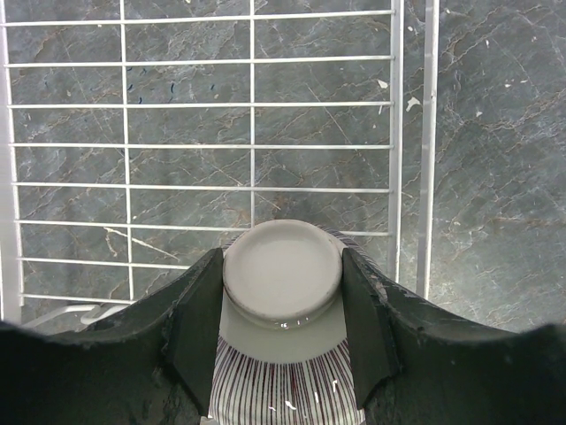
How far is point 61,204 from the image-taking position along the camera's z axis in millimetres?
278

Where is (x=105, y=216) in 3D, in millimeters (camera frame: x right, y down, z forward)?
(-146, 4, 275)

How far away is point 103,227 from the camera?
276 mm

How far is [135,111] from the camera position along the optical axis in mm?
266

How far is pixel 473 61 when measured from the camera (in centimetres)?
23.8

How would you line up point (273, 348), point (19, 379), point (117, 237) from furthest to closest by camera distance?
point (117, 237) → point (273, 348) → point (19, 379)

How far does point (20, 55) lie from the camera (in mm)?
273

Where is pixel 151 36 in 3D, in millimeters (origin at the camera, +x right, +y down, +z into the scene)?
(-104, -133, 261)

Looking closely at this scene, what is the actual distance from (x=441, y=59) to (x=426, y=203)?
0.332ft

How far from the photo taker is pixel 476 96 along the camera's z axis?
0.24 m

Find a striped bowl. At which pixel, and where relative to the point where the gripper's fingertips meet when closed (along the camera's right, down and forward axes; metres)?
[283, 270], offset (0.000, 0.004, -0.009)

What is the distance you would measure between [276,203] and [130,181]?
117 millimetres

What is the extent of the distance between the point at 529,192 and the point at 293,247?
0.636 feet

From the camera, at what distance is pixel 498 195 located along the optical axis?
9.54 inches

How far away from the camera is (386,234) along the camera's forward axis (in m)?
0.25

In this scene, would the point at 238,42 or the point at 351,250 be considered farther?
the point at 238,42

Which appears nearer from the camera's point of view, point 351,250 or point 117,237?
point 351,250

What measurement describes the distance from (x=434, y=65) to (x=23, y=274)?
36.2cm
